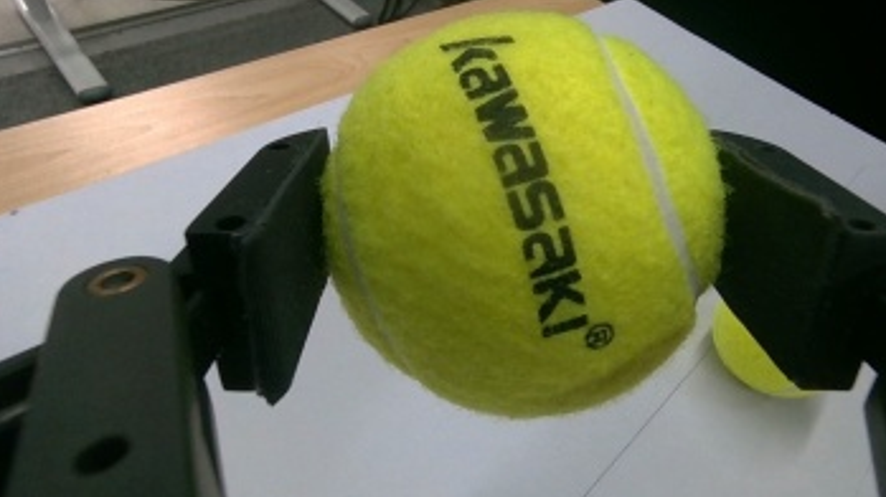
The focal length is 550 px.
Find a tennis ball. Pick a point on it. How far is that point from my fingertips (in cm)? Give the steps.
Where the fingertips would meet: at (504, 191), depth ≈ 10.8 cm
Tennis ball: at (521, 183), depth ≈ 6.0 cm
Ahead = object depth - fingertip depth = 6.0 - 10.8 = -4.8 cm
Right of the fingertips ≈ 0.0 cm
Down from the fingertips ≈ 0.1 cm
Straight-line distance = sqrt(ahead^2 + right^2 + down^2) = sqrt((-4.8)^2 + 0.0^2 + 0.1^2) = 4.8 cm
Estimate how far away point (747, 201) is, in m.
0.09
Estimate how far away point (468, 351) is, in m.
0.07
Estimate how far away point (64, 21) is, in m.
1.59
